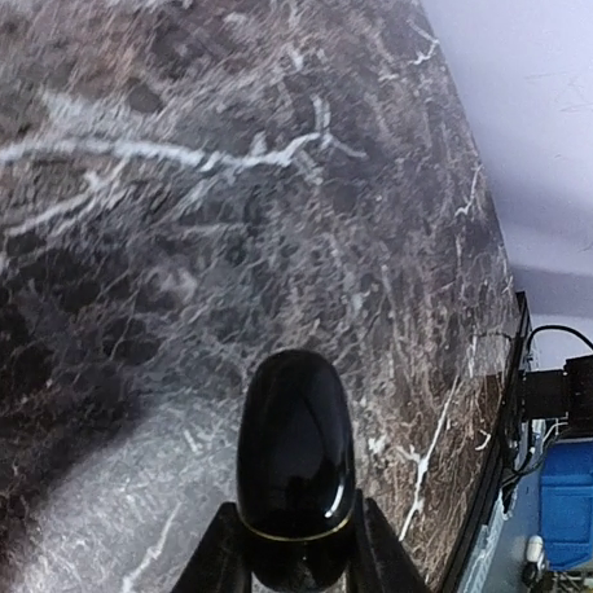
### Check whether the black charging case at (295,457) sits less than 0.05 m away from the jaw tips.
Yes

